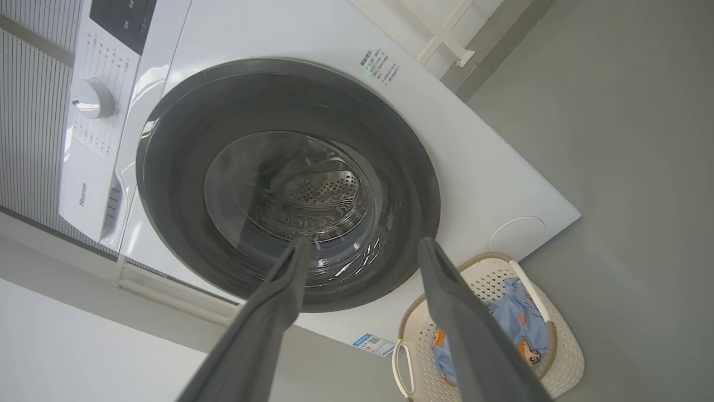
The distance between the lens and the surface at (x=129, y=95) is 0.377 m.
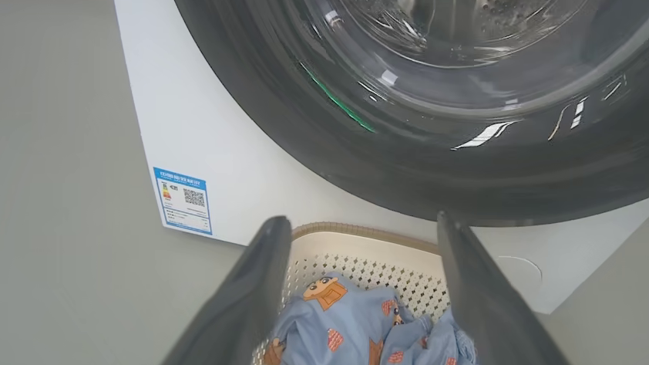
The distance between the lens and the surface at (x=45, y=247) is 0.561 m.
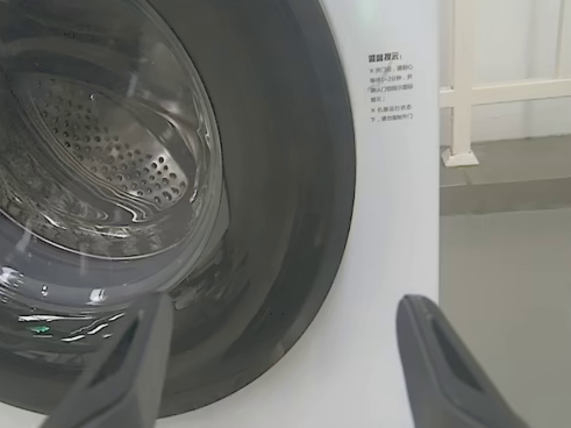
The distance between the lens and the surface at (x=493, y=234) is 1.181 m.
